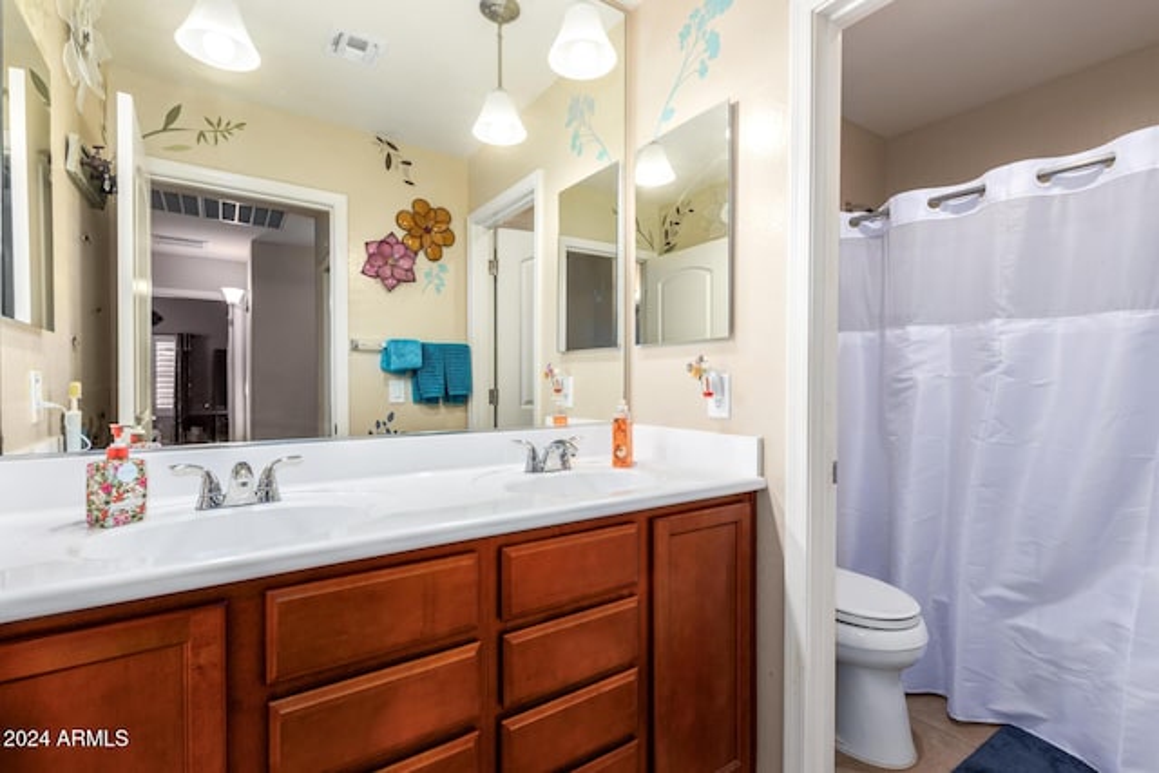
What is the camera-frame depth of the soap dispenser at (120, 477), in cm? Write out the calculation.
Opposite edges: (118, 425), (118, 527)
True size across the line of sight: about 17.8 cm
Size in pixels = 527 - 425 = 102 px
Focal length: about 550 px
Distance from the camera = focal length * true size / size in pixels = 550 * 17.8 / 102 = 96.0 cm
